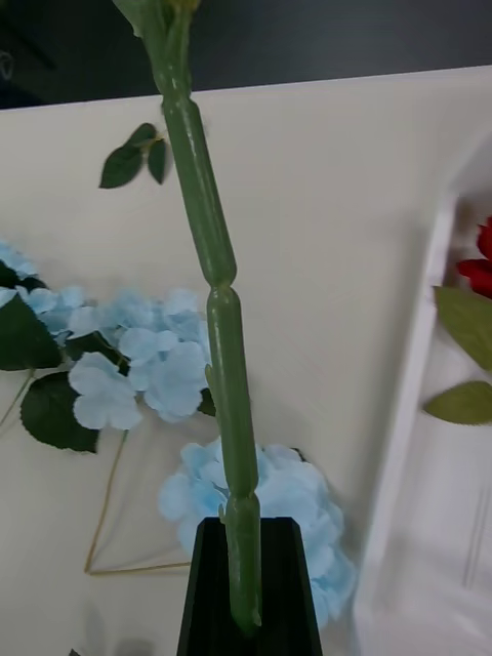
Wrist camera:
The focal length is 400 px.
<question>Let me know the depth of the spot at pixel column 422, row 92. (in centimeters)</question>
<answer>37.0 cm</answer>
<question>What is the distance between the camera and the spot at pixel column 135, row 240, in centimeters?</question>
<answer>48.7 cm</answer>
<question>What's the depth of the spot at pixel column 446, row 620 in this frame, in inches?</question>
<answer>11.5 in</answer>
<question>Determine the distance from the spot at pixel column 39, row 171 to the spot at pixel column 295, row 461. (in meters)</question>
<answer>0.550 m</answer>
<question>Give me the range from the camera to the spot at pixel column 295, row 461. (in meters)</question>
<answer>0.321 m</answer>
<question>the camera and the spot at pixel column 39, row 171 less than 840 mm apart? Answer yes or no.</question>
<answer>yes</answer>
